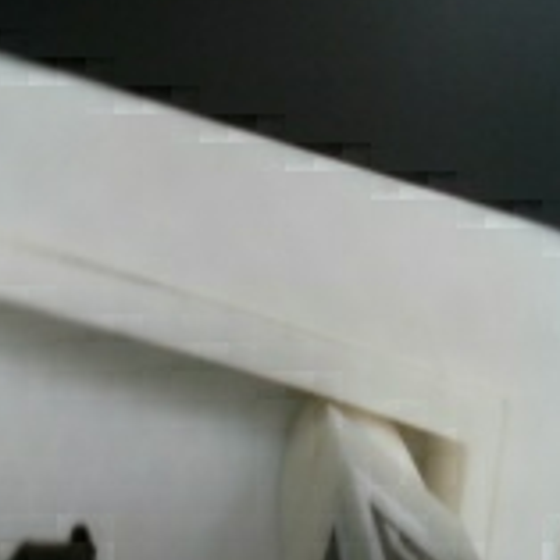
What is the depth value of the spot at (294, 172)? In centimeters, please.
10.9 centimeters
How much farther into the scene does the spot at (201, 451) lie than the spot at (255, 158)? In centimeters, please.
3.2 centimeters
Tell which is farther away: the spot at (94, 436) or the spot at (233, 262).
The spot at (94, 436)
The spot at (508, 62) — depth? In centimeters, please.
13.7 centimeters
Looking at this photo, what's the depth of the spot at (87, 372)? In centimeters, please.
13.8 centimeters
